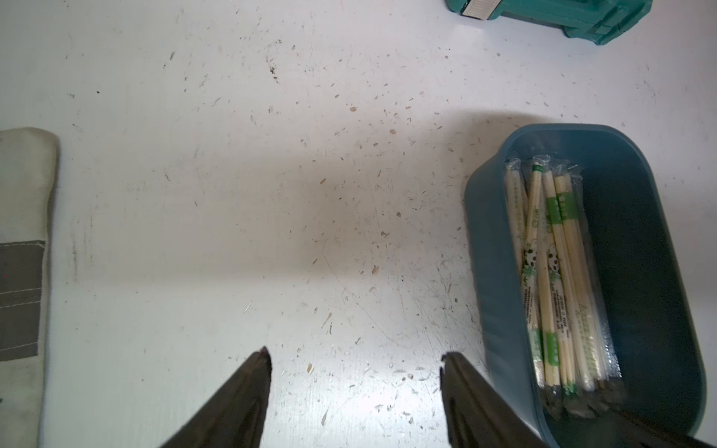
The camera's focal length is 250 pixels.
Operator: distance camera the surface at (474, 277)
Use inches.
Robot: Estimated at 9.8 in.
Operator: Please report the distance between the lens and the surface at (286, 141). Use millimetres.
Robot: Estimated at 234 mm.
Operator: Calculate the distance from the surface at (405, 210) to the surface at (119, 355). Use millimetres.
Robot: That's roughly 252 mm.
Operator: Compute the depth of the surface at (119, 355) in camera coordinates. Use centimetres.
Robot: Around 18.4 cm.
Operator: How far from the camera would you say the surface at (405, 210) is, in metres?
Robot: It's 0.245 m away.
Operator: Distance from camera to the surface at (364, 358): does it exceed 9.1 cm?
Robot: Yep.
